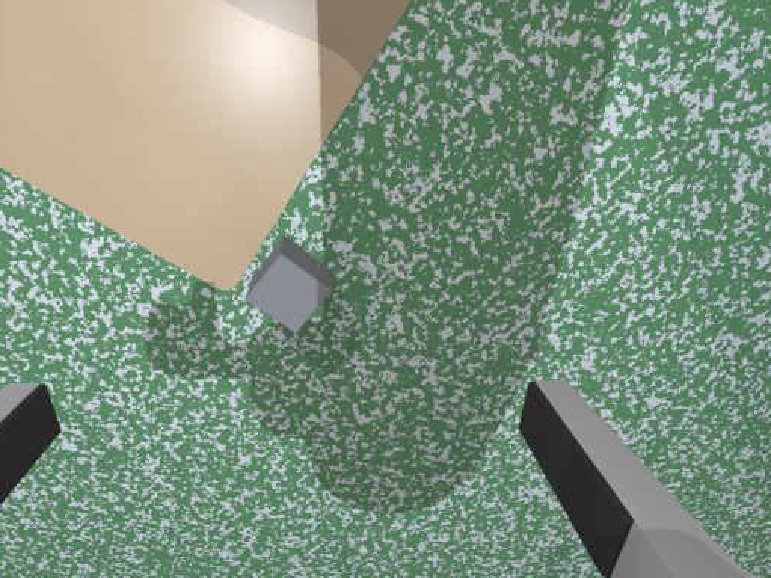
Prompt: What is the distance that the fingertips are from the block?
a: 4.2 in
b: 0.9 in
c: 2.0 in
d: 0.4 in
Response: a: 4.2 in

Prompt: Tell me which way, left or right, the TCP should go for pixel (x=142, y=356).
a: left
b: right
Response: a: left

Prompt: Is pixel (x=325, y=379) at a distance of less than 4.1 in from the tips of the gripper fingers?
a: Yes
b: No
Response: b: No

